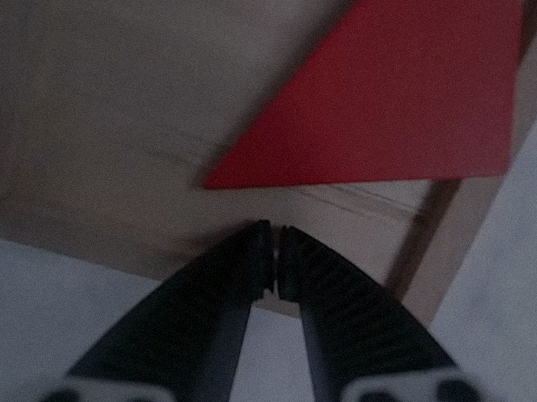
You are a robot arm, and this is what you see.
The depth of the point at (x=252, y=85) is 115 millimeters.
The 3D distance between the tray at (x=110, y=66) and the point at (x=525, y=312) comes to 126 millimeters.
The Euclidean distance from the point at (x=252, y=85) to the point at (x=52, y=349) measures 91 millimeters.
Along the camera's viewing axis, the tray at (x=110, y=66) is 115 millimeters out.
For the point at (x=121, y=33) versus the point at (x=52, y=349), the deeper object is the point at (x=52, y=349).
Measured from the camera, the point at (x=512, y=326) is 132 millimeters away.
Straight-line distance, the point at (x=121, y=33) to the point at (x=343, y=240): 74 millimeters.
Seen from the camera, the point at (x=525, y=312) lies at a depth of 131 millimeters.
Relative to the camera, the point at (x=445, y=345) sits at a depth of 134 millimeters.
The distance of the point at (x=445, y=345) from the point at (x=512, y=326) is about 19 millimeters.
